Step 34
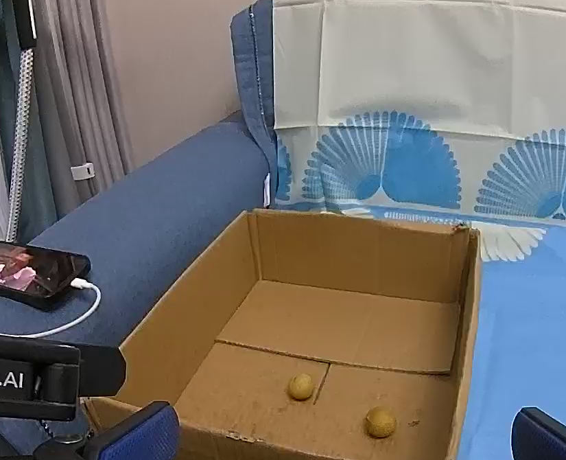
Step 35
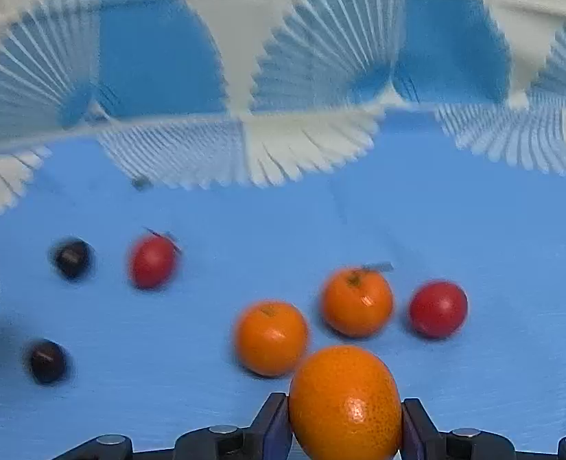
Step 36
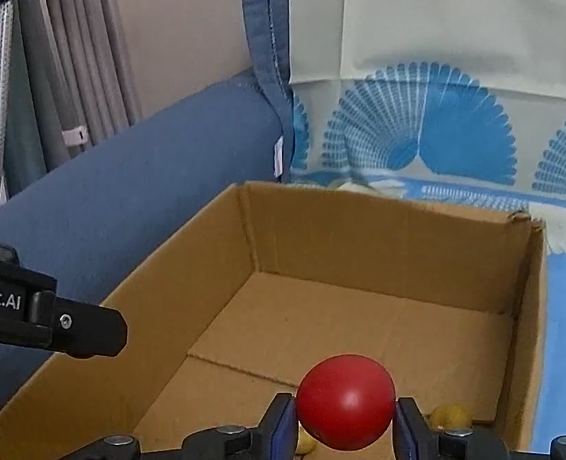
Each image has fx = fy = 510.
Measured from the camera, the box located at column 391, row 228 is 43.3 cm away.
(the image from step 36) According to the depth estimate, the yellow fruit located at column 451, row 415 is 31.1 cm from the camera.
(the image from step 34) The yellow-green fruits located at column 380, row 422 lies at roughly 40.9 cm from the camera.
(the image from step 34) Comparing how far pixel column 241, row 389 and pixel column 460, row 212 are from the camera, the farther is pixel column 460, row 212.
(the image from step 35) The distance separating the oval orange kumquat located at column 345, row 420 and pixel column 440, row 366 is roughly 13.6 cm.
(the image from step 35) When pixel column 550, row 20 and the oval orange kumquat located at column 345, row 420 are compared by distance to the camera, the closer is the oval orange kumquat located at column 345, row 420.
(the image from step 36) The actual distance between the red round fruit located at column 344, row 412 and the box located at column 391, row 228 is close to 32.2 cm.
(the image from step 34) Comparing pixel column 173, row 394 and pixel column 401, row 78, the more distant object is pixel column 401, row 78.
